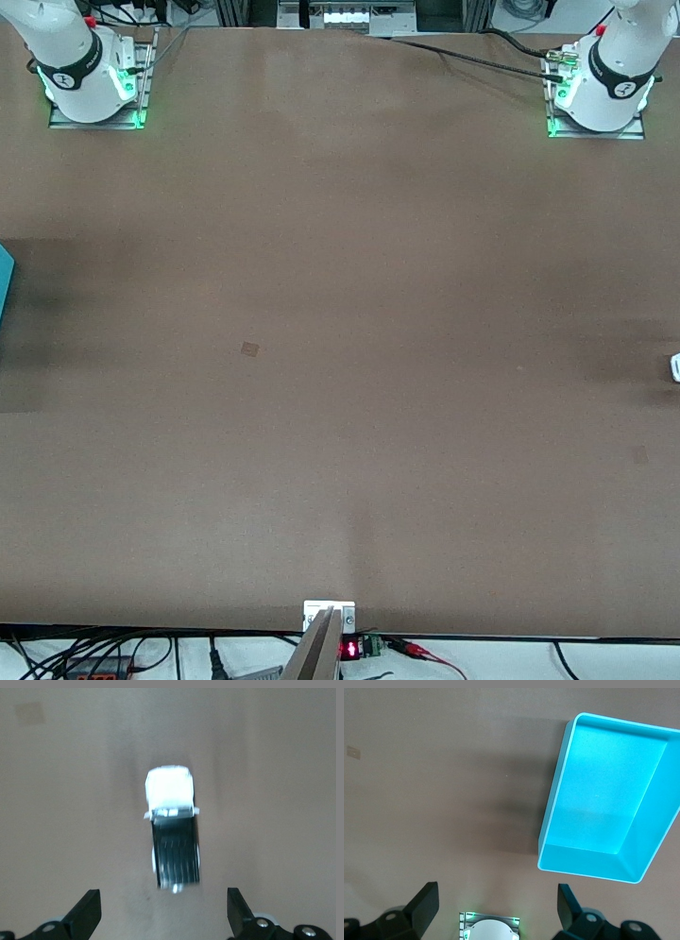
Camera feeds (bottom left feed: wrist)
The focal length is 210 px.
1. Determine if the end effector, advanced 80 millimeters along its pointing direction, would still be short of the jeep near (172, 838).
no
